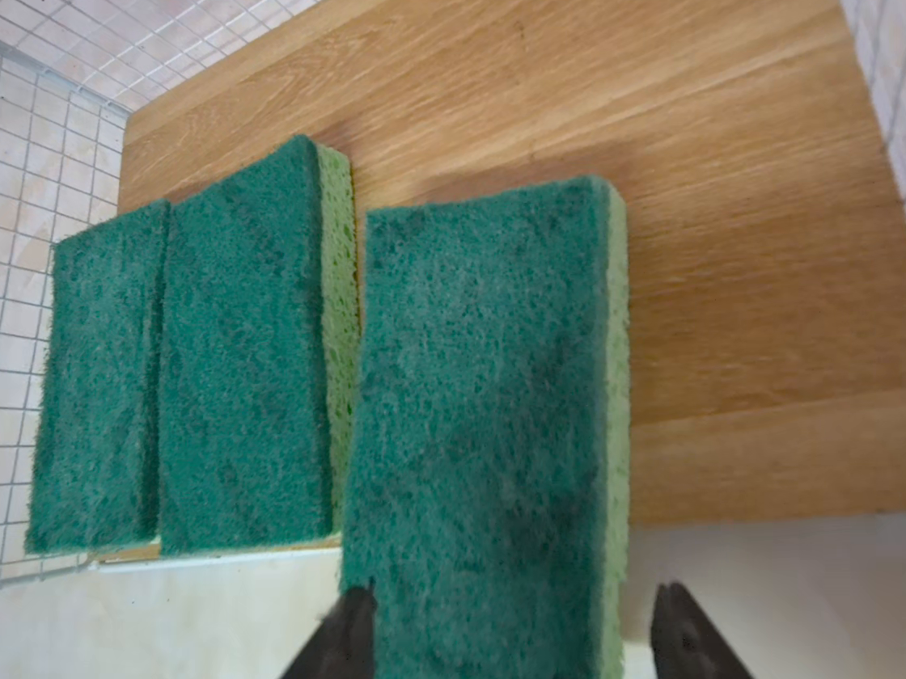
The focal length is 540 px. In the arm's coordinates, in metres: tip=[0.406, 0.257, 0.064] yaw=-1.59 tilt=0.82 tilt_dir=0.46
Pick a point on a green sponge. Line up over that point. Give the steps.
Green sponge: pixel (484, 532)
Where the gripper would land: (562, 587)
Offset right in the image ≈ -0.019 m
Offset up in the image ≈ 0.010 m
Image right, in the arm's axes = (cos(yaw), sin(yaw)) = (cos(-1.59), sin(-1.59)) = (-0.019, -1.000)
Image up, in the arm's axes = (-sin(yaw), cos(yaw)) = (1.000, -0.019)
Move = offset right · image right + offset up · image up = -0.019 · (-0.019, -1.000) + 0.010 · (1.000, -0.019) = (0.010, 0.019) m
Target = tip + move = (0.406, 0.257) + (0.010, 0.019) = (0.416, 0.276) m
Distance to move = √(0.010² + 0.019²) = 0.021 m
Lined up to begin with (within 0.02 m)? 0.021 ≥ 0.02, so no
